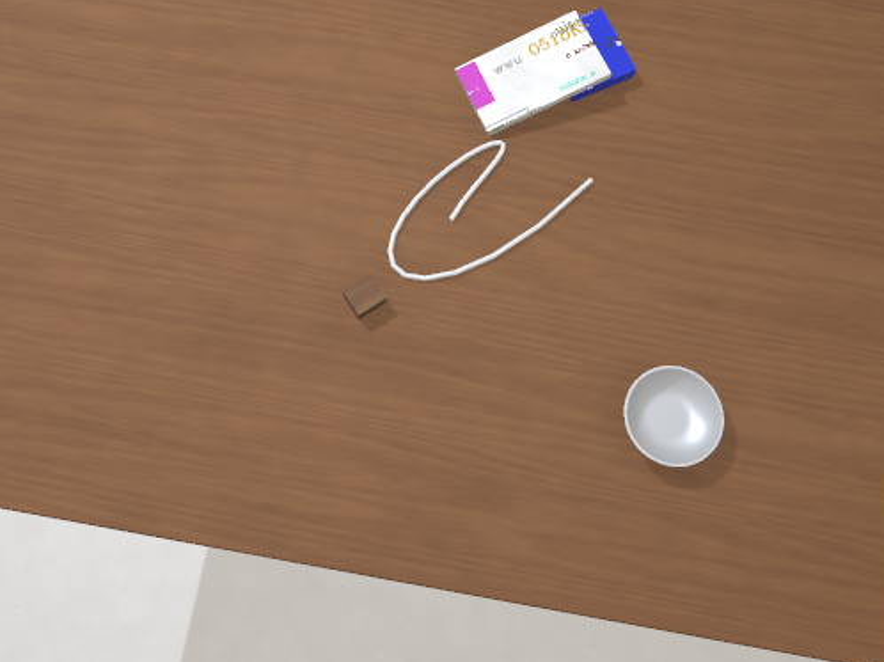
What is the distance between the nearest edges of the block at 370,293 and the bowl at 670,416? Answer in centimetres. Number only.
26.3
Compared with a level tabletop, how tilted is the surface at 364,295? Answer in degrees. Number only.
1
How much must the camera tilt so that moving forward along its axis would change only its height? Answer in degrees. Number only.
14
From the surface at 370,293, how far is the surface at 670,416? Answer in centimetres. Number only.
33.5
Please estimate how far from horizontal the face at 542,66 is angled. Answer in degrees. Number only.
10
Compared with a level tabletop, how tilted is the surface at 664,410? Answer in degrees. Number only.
0
